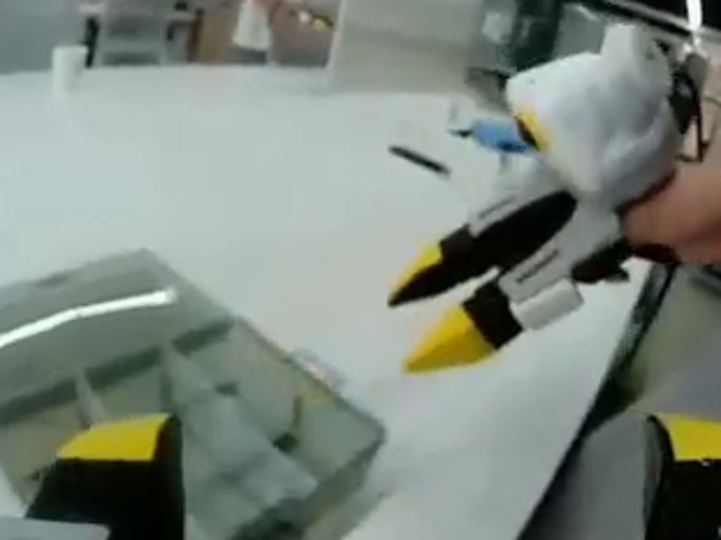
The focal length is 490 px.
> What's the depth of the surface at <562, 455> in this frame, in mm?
Approximately 292 mm
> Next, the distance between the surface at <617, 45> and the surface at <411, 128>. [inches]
Approximately 33.0 in
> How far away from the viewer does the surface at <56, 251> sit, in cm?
Approximately 36.9 cm
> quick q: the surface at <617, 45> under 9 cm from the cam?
Nope
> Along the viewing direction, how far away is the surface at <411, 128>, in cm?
Approximately 100.0 cm
